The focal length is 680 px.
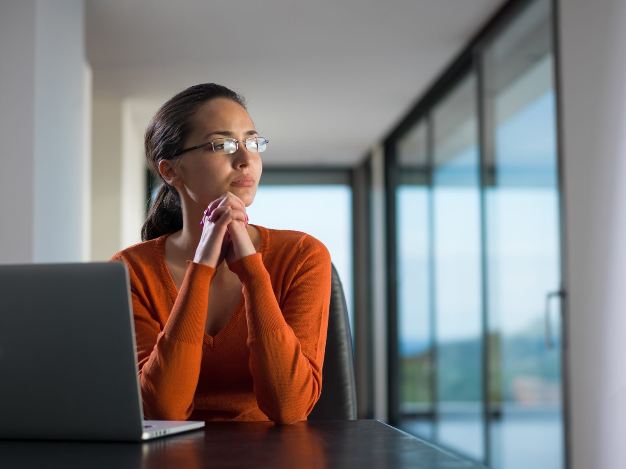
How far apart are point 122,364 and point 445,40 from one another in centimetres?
338

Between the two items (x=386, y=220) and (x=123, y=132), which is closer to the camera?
(x=123, y=132)

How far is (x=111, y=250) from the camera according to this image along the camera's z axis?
4.86 m

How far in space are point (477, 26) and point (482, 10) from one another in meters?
0.20

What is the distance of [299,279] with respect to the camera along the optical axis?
1428 mm

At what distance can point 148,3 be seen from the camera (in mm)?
3287

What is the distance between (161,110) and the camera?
5.44 ft

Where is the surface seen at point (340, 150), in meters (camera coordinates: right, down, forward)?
(0.27, -0.82, 6.68)

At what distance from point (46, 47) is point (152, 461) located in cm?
220

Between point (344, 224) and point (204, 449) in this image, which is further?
point (344, 224)

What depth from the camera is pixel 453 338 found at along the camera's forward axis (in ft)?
14.1

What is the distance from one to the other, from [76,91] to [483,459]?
2.77 meters

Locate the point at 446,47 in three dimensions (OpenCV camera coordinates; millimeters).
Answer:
(767, -1070, 3920)

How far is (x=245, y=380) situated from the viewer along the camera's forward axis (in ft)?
4.55

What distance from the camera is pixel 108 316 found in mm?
806

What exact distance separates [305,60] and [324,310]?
2981 millimetres

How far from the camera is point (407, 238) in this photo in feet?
18.2

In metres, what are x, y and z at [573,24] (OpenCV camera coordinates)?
(0.93, -0.75, 2.44)

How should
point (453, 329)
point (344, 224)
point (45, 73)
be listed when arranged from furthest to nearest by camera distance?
1. point (344, 224)
2. point (453, 329)
3. point (45, 73)

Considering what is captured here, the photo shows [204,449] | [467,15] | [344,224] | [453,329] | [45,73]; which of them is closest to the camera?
[204,449]

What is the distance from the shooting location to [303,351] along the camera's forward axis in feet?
4.34

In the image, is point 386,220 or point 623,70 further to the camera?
point 386,220

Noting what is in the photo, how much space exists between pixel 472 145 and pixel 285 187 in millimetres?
3614
